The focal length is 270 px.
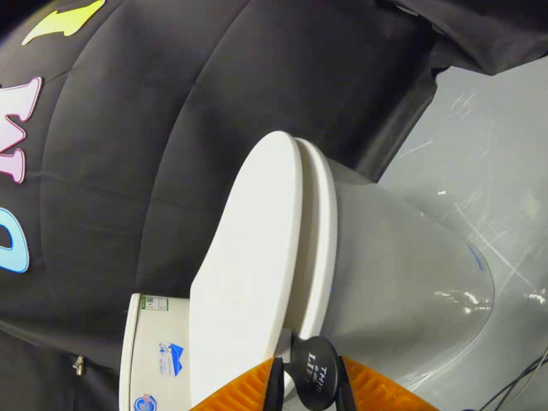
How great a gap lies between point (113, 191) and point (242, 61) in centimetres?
54.8

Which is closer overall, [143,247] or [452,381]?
[452,381]

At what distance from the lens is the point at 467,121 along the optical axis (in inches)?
26.66

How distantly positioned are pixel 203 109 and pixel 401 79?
0.680 m

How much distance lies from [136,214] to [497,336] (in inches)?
40.32

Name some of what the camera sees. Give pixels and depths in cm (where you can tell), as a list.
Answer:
- lid (249, 273)
- grey floor (539, 174)
- toilet (398, 273)
- seat (319, 232)
- black cloth wall (141, 149): 66.6 cm

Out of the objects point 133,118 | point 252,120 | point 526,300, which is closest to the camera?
point 526,300

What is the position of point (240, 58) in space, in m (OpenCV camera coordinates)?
(-0.103, -0.464, 0.615)

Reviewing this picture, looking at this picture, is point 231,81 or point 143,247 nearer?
point 231,81

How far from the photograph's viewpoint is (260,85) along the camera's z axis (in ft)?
2.222

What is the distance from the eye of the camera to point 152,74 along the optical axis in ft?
1.860

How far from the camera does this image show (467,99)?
698 mm

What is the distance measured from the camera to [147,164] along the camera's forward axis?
693 millimetres

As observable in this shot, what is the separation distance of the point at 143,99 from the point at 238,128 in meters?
0.294

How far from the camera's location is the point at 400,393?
0.245 ft

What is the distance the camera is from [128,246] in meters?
0.786

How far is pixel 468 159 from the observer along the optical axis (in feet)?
2.085

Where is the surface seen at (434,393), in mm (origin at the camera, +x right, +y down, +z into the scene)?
(358, 478, 369)
